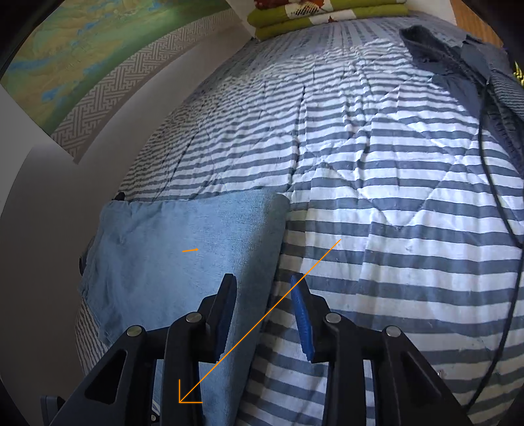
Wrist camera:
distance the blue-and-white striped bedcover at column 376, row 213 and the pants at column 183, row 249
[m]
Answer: Around 0.185 m, point to point.
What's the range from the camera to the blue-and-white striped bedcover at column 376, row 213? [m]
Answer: I'd say 0.145 m.
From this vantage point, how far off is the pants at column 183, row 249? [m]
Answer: Somewhere near 0.203 m.
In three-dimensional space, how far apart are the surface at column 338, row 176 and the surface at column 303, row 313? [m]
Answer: Just about 0.137 m.
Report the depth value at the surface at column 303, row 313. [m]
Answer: That's 0.087 m.
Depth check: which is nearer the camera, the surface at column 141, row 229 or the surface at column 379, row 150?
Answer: It's the surface at column 379, row 150.
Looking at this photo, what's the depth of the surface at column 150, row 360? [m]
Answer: Roughly 0.062 m from the viewpoint.
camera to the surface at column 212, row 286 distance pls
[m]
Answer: Depth: 0.160 m.
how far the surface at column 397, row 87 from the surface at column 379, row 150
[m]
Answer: ~0.138 m
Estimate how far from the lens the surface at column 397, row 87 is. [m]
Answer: Close to 0.183 m.
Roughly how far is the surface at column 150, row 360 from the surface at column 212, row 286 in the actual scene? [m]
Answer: Around 0.098 m.
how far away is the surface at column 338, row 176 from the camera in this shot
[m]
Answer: The surface at column 338, row 176 sits about 0.178 m away.
